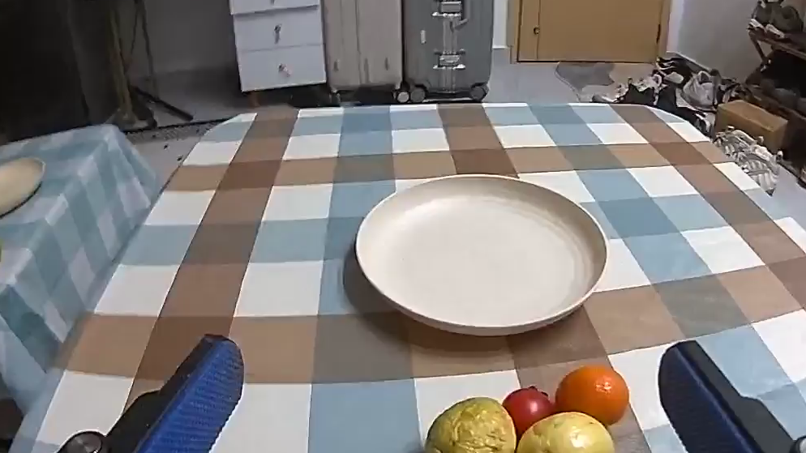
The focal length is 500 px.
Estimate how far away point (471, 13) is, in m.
1.830
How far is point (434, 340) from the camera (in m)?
0.337
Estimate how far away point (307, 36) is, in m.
1.785
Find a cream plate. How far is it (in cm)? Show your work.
Position in the image: (469, 253)
Edges: (357, 255), (606, 255)
Apparent span = 606 - 357 = 249 px
Actual span ≈ 19.7 cm
Depth = focal length · actual span / apparent span = 500 · 19.7 / 249 = 39.6 cm
